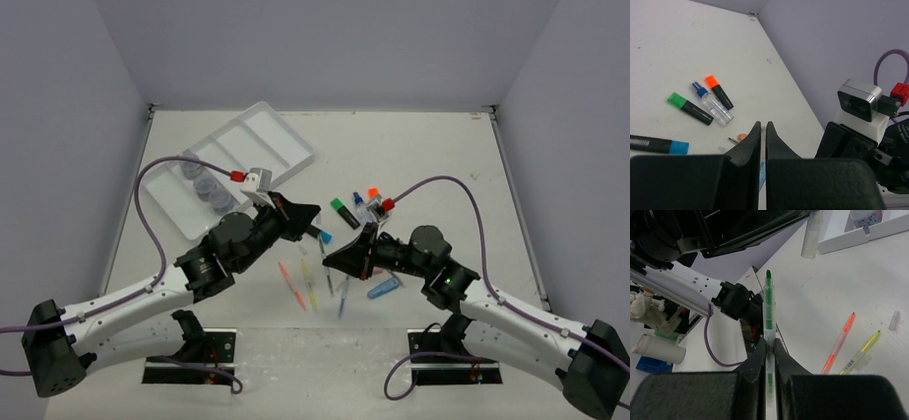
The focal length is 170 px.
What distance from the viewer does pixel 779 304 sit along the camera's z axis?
0.505 m

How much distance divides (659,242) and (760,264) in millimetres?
582

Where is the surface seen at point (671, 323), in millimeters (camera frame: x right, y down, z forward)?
(-844, 49, 1409)

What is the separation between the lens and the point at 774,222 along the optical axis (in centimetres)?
10.2

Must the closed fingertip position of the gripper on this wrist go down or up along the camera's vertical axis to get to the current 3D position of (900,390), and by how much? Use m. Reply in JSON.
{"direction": "down", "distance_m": 0.083}

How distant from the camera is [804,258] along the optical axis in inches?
20.70

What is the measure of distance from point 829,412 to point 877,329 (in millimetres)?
316

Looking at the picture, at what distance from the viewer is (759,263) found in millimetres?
731

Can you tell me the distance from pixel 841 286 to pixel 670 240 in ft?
1.106

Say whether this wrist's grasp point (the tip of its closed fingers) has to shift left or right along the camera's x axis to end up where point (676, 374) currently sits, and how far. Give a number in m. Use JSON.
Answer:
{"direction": "left", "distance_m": 0.018}

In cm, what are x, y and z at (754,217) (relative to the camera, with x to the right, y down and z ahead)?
(-1.1, -6.2, 10.6)

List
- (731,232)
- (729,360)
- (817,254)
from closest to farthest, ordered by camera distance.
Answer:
(731,232) → (817,254) → (729,360)

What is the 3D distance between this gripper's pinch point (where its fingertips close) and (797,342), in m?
0.258

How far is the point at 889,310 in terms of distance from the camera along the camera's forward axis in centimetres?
29.4

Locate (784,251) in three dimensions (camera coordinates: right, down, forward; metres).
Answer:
(0.042, -0.239, 0.624)

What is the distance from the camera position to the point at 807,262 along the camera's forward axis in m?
0.506

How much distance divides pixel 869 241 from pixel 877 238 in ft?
0.057

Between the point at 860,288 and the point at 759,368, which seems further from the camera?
the point at 860,288

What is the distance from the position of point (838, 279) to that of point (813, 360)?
19.5 cm

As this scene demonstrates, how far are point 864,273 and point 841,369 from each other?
20.9cm

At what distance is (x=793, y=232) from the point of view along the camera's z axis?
0.677m

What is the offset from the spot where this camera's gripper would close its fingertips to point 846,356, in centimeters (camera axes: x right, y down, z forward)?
(13.4, 5.2, 16.0)

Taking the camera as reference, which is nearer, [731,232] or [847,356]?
[731,232]

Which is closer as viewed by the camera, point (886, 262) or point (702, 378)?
point (702, 378)

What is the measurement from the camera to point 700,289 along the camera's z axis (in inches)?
16.66

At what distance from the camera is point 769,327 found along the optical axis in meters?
0.132

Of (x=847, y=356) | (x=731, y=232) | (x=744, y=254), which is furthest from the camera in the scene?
(x=744, y=254)
